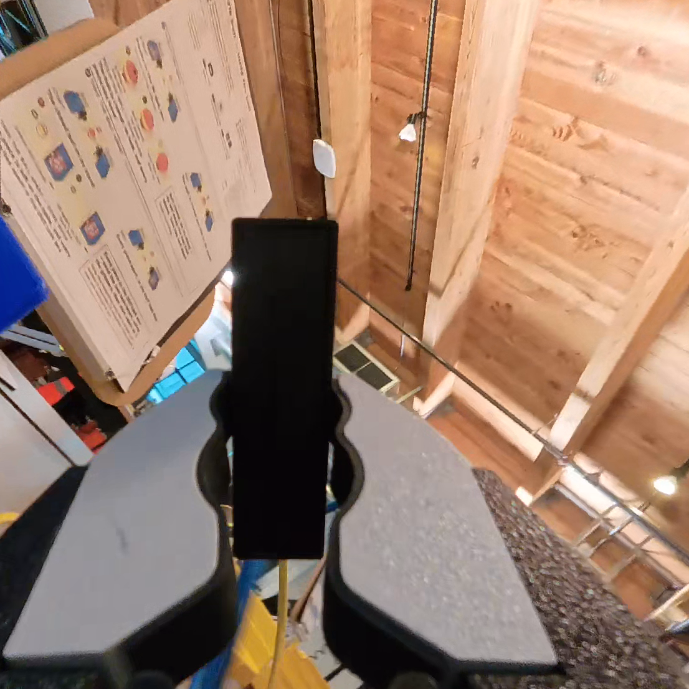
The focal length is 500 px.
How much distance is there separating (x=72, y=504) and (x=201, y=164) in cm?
62.8

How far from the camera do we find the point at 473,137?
3.108 meters

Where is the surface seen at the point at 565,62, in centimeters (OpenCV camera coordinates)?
(104.8, -133.4, 289.8)

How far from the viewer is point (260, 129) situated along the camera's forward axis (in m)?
5.028

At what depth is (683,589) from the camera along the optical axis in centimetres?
349.6

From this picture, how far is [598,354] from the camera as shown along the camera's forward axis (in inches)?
119.16

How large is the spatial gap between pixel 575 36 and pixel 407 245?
1.972 metres

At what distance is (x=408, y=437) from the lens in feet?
0.331

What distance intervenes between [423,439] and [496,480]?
1.6 cm

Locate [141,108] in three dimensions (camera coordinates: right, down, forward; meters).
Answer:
(-0.214, -0.233, 0.534)

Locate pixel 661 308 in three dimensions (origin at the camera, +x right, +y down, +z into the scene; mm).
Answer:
(1542, -128, 2776)

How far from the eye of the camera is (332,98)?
12.645 feet

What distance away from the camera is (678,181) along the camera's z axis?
271.0 cm

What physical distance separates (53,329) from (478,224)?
11.241 feet

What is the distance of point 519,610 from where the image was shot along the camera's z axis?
6.6cm

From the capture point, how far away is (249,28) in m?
4.467
